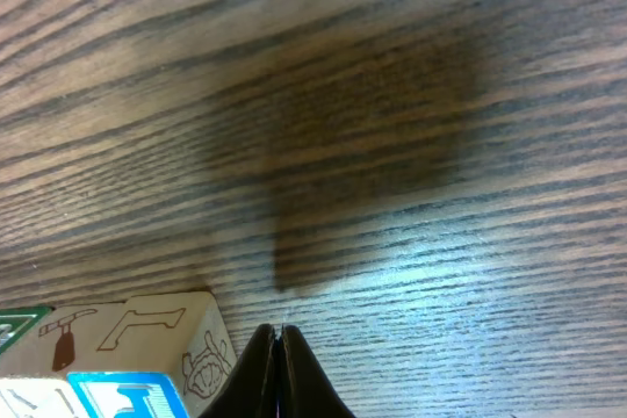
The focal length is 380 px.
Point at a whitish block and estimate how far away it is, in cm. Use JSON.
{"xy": [165, 354], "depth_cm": 9.2}
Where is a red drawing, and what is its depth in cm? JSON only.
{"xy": [206, 367], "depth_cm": 10.1}
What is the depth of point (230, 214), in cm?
9.9
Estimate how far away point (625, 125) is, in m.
0.074
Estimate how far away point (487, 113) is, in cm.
7.8
